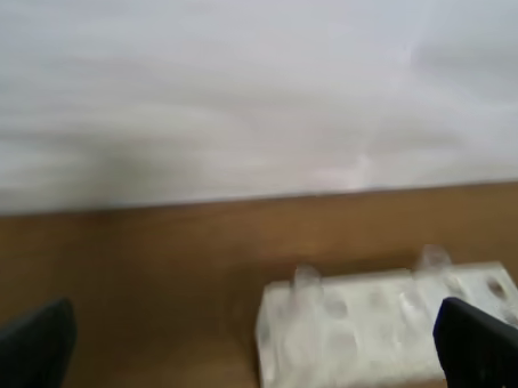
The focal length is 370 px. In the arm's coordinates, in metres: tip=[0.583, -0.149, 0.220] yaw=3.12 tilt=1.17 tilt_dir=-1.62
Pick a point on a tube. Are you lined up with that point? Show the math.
Tube: at (431, 260)
Going straight down, the gripper lands: below the picture
Gap right in the picture ≈ 0.191 m
Gap up in the picture ≈ 0.153 m
Picture right, in the arm's axes = (cos(yaw), sin(yaw)) = (cos(3.12), sin(3.12)) = (-1.000, 0.022)
Picture up, in the arm's axes = (-sin(yaw), cos(yaw)) = (-0.022, -1.000)
Move = gap right * picture right + gap up * picture up = 0.191 * (-1.000, 0.022) + 0.153 * (-0.022, -1.000) = (-0.194, -0.149) m
New position = tip + move = (0.583, -0.149) + (-0.194, -0.149) = (0.389, -0.298) m
Length of the move = sqrt((-0.194)^2 + (-0.149)^2) = 0.245 m
Lined up (within 0.02 m)? 0.245 >= 0.02, so no
